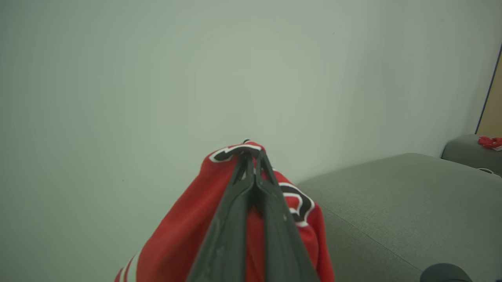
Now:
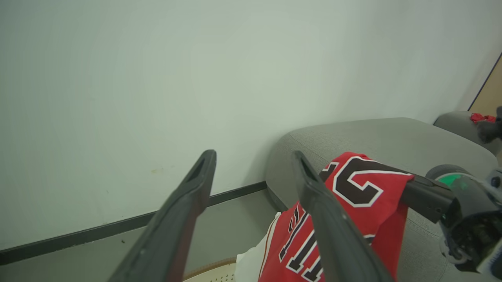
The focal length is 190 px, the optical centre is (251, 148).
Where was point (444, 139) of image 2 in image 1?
[452, 174]
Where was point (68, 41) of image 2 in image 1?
[106, 138]
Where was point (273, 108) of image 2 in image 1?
[280, 165]
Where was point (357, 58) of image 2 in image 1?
[350, 111]
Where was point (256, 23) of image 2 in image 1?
[257, 101]
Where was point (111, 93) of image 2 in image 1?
[140, 174]
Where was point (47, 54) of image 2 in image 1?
[89, 150]
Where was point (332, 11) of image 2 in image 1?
[320, 80]
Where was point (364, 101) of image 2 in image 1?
[365, 145]
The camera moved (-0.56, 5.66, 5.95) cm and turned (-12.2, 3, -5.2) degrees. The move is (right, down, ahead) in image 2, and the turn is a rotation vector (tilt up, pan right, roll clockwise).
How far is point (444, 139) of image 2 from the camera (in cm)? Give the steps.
In image 1: (452, 174)
Lens distortion: too large to triangulate
Estimated depth ≈ 76.1 cm
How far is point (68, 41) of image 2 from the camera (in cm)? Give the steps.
In image 1: (106, 138)
Lens distortion: too large to triangulate
Estimated depth ≈ 31.9 cm
